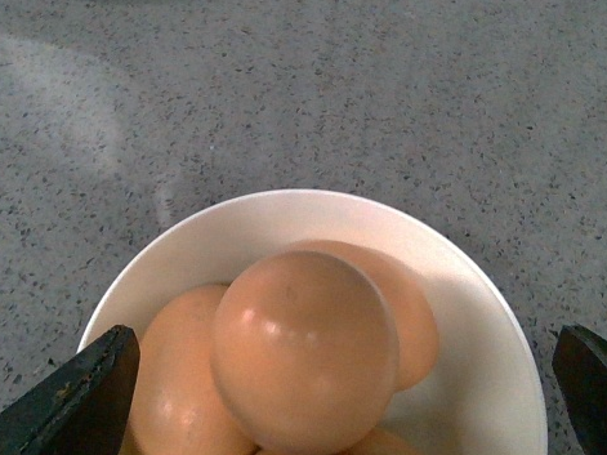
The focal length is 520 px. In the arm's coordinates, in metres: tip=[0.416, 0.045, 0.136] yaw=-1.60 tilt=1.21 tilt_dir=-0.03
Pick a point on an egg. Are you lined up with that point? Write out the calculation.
Egg: at (191, 445)
Going straight down, the gripper lands at: (334, 340)
Error right in the image ≈ -0.032 m
Error up in the image ≈ -0.009 m
Image right, in the arm's axes = (cos(yaw), sin(yaw)) = (cos(-1.60), sin(-1.60)) = (-0.029, -1.000)
Image up, in the arm's axes = (-sin(yaw), cos(yaw)) = (1.000, -0.029)
Move = error right × image right + error up × image up = -0.032 × (-0.029, -1.000) + (-0.009) × (1.000, -0.029) = (-0.008, 0.032) m
Goal = tip + move = (0.416, 0.045) + (-0.008, 0.032) = (0.408, 0.077) m
Length of the move = √((-0.008)² + 0.032²) = 0.033 m
Lined up (within 0.02 m)? 0.033 ≥ 0.02, so no
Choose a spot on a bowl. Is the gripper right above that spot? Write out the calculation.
Bowl: at (474, 418)
Going straight down, the gripper lands at: (334, 340)
Error right in the image ≈ 0.043 m
Error up in the image ≈ 0.002 m
Image right, in the arm's axes = (cos(yaw), sin(yaw)) = (cos(-1.60), sin(-1.60)) = (-0.029, -1.000)
Image up, in the arm's axes = (-sin(yaw), cos(yaw)) = (1.000, -0.029)
Move = error right × image right + error up × image up = 0.043 × (-0.029, -1.000) + 0.002 × (1.000, -0.029) = (0.001, -0.043) m
Goal = tip + move = (0.416, 0.045) + (0.001, -0.043) = (0.417, 0.002) m
Length of the move = √(0.001² + (-0.043)²) = 0.043 m
Lined up (within 0.02 m)? 0.043 ≥ 0.02, so no
